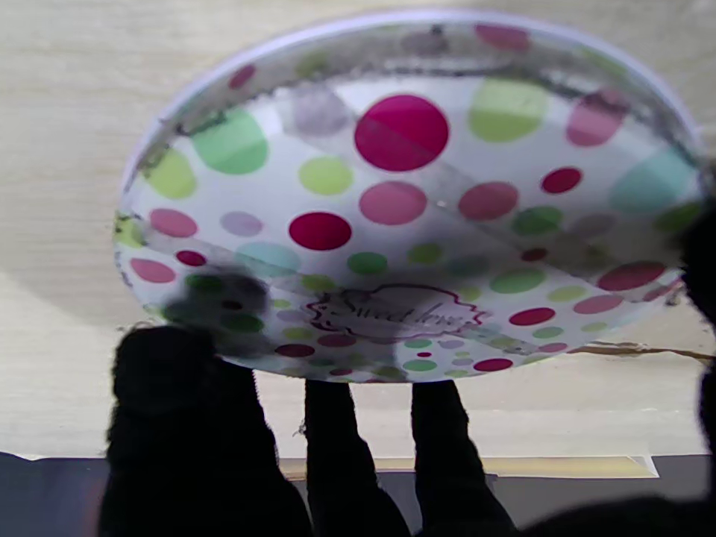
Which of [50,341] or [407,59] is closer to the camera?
[407,59]

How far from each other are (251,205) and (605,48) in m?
0.058

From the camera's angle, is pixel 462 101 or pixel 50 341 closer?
pixel 462 101

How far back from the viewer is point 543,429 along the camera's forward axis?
305 mm

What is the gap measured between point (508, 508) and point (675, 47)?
1.497ft

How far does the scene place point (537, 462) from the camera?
43.2cm

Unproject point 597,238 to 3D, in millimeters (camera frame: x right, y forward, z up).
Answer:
(41, 70, 5)

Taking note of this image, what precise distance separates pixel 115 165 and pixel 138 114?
0.016 meters

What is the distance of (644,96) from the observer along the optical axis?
6.0cm

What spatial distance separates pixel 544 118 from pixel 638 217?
30mm

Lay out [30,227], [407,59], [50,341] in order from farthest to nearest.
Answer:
[50,341] > [30,227] > [407,59]

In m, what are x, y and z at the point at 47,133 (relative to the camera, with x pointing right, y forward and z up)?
(-0.057, 0.074, 0.025)

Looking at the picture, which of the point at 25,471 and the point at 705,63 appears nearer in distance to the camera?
the point at 705,63

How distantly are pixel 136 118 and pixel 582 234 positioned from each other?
0.080 meters

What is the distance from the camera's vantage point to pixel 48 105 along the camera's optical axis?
0.225 feet

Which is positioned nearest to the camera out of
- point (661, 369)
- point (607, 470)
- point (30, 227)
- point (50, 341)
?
point (30, 227)

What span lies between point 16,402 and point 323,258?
275mm

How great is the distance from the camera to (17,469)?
1.491ft

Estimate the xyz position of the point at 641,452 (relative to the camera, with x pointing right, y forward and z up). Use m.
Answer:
(0.285, 0.408, -0.185)

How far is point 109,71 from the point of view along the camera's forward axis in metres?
0.063

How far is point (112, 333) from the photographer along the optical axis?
6.02 inches

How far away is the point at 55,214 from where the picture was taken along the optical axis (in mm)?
93

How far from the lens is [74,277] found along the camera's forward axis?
117mm
